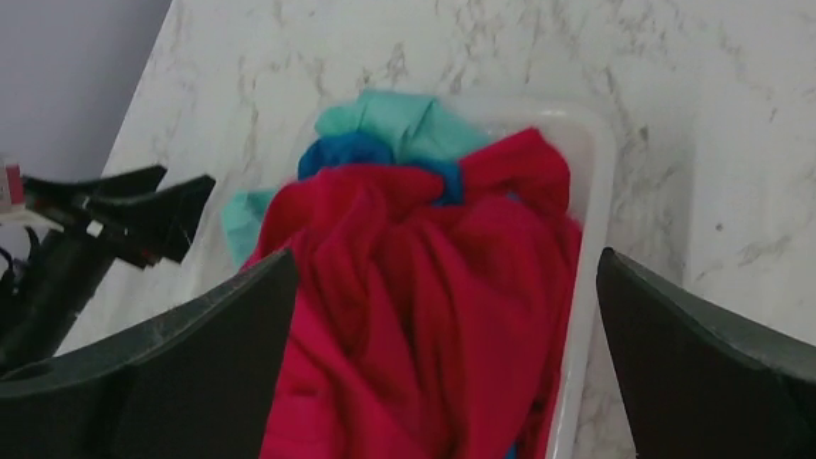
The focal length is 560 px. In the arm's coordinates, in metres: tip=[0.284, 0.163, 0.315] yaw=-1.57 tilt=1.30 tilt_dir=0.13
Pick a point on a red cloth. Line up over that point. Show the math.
Red cloth: pixel (420, 367)
Spot straight below the gripper: (624, 365)
Error right in the picture ≈ -0.080 m
Error up in the picture ≈ -0.012 m
Picture right, in the arm's axes = (cos(yaw), sin(yaw)) = (cos(-1.57), sin(-1.57)) = (0.001, -1.000)
Picture up, in the arm's axes = (-sin(yaw), cos(yaw)) = (1.000, 0.001)
Move = error right × picture right + error up × picture up = -0.080 × (0.001, -1.000) + (-0.012) × (1.000, 0.001) = (-0.012, 0.080) m
Goal = tip + move = (0.284, 0.163) + (-0.012, 0.080) = (0.272, 0.243) m
Length of the move = √((-0.012)² + 0.080²) = 0.081 m
Lined up already (within 0.02 m)? 0.081 ≥ 0.02, so no
